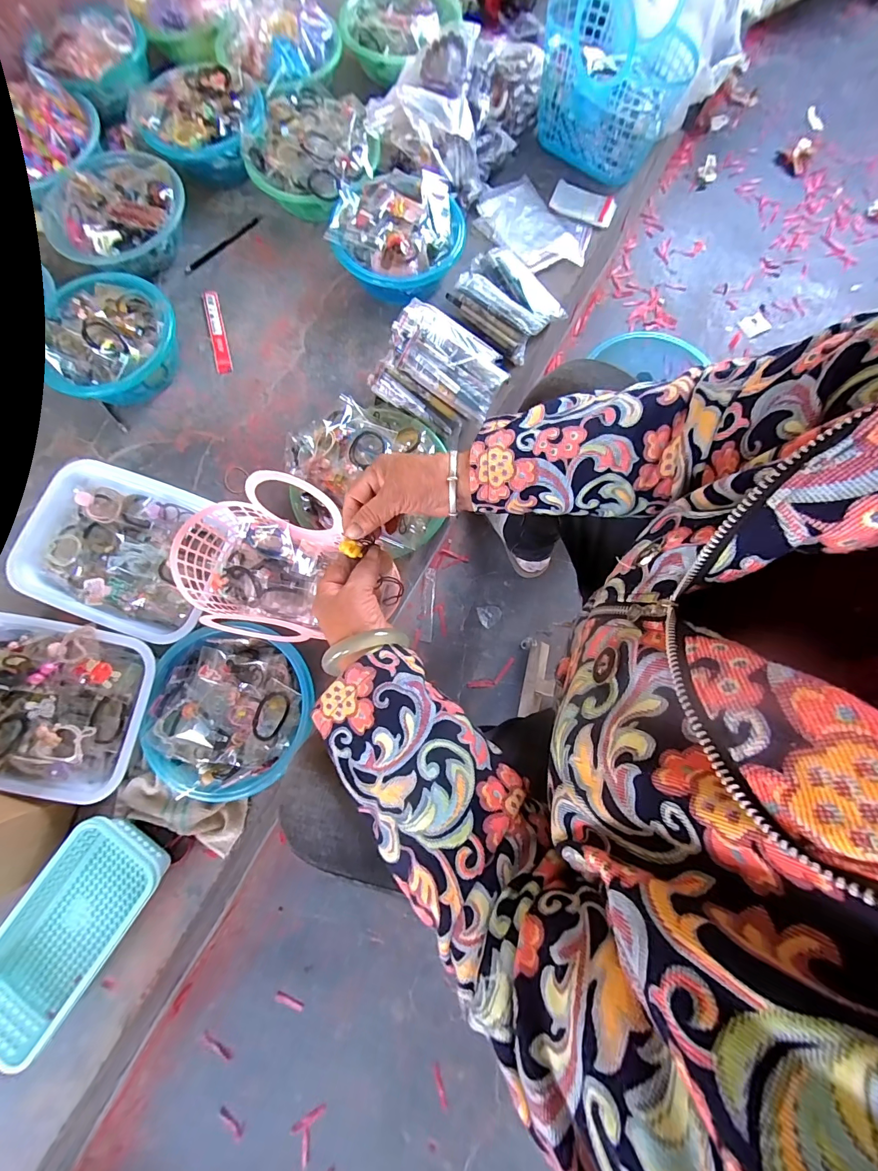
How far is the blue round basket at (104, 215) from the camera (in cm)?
74.8
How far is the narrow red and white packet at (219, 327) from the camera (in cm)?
74.3
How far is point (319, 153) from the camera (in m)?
0.724
